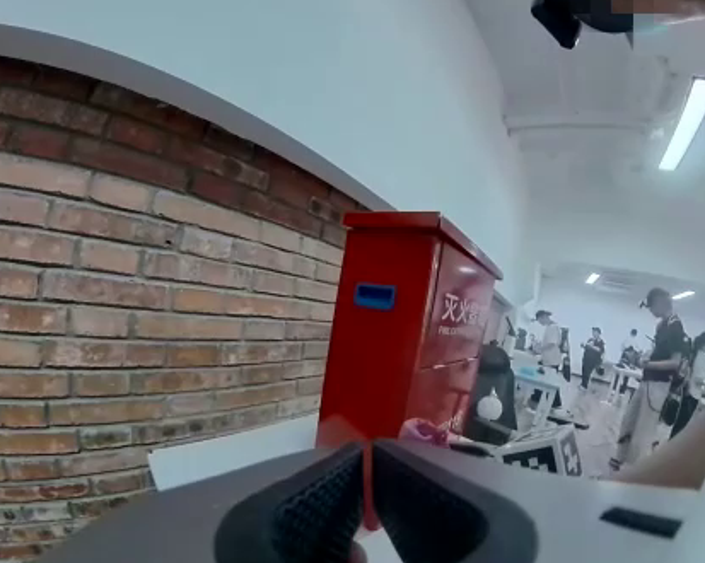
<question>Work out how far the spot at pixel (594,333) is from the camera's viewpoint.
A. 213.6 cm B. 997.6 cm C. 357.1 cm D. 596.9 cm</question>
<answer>C</answer>
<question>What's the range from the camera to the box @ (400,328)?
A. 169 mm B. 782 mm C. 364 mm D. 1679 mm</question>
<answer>C</answer>
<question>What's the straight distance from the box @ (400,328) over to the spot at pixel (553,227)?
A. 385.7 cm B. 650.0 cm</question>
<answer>A</answer>
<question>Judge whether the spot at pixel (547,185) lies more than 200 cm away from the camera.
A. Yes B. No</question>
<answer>A</answer>
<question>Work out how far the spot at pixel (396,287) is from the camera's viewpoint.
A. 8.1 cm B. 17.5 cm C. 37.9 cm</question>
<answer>C</answer>
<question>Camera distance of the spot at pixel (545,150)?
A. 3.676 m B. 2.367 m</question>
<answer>B</answer>
